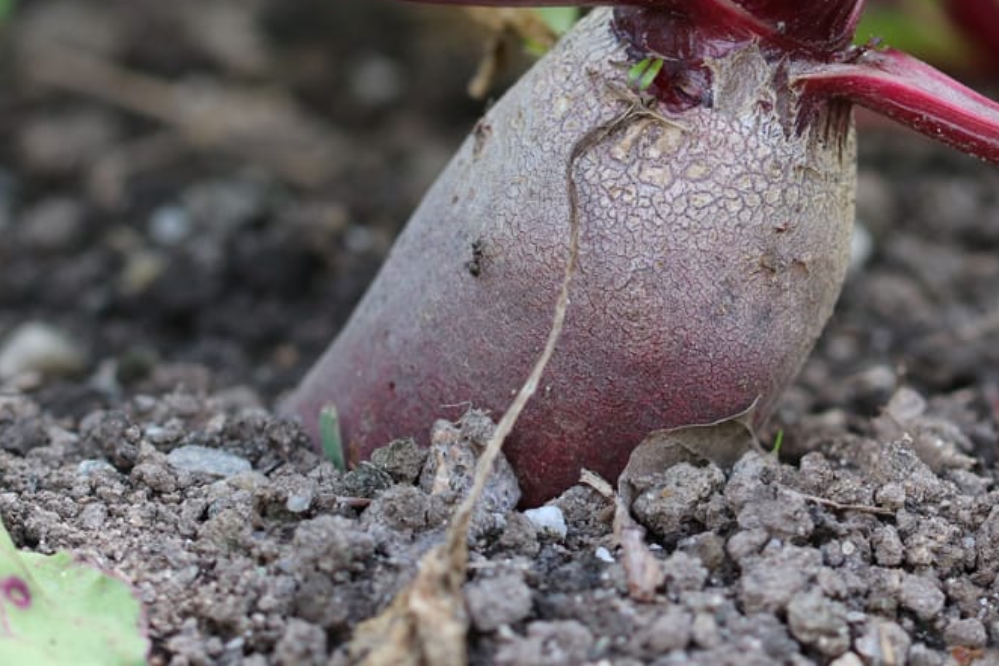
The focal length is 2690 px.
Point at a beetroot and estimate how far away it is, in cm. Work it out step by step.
Position in the image: (645, 268)
Edges: (307, 420), (850, 132)
Apparent span = sqrt((850 - 307)^2 + (420 - 132)^2) = 615 px
Actual span ≈ 7.7 cm
Distance from the camera = focal length * actual span / apparent span = 2690 * 7.7 / 615 = 33.7 cm
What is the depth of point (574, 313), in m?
0.337
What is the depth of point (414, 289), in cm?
35.1
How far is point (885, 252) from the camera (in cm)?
44.6
